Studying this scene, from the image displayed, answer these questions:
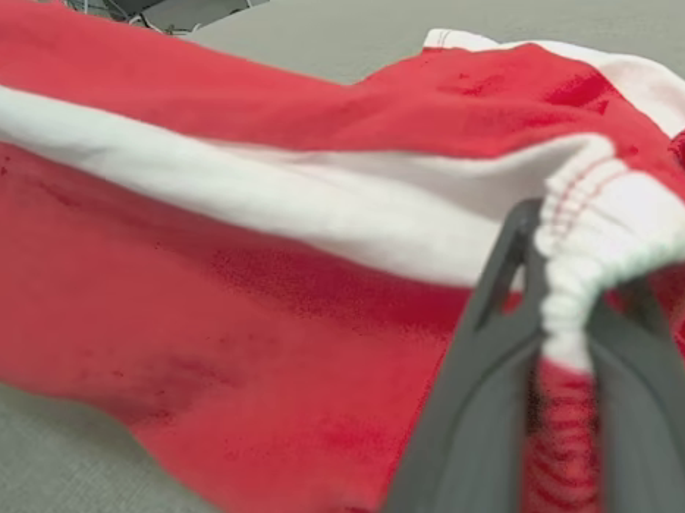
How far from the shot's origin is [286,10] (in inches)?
25.25

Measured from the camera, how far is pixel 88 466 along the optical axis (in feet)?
0.881

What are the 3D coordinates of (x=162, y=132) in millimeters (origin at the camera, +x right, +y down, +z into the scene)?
(-41, -30, 188)

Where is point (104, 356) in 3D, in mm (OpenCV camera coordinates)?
(-57, 24, 210)

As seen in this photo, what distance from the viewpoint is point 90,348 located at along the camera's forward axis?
0.213 m

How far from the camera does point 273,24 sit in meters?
0.617

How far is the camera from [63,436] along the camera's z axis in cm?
28.6

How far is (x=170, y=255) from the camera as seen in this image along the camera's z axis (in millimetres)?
199

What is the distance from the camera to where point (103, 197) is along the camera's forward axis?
207 millimetres

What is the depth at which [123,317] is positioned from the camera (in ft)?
0.678

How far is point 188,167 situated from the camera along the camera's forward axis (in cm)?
17.7
